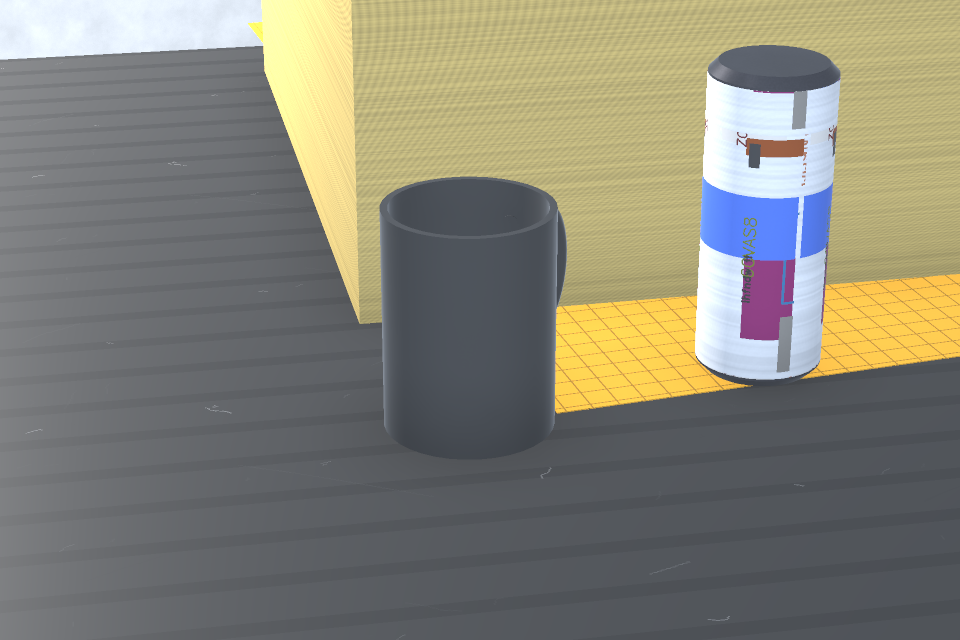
What's the z-distance of the mug at <470, 315> from the camera in centimetres? 77.4 centimetres
What's the z-distance of the can at <766, 212> from the camera in centimetres? 82.4 centimetres
What's the z-distance of the spot at pixel <748, 230> from the camera in centimetres? 82.9 centimetres
What's the z-distance of the spot at pixel <556, 55> from the camera in centimetres? 88.9 centimetres
What's the z-distance of the spot at pixel <131, 276> from the camera in centimetres? 97.1 centimetres
What's the z-distance of the spot at pixel <566, 347> from the camera in centimetres? 89.5 centimetres
Checking: how far is the spot at pixel <468, 66> from my camera right now in centimetres? 88.3 centimetres
How much is the distance from the mug at <470, 315> to the can at <766, 212> in centimetres? 13.5 centimetres
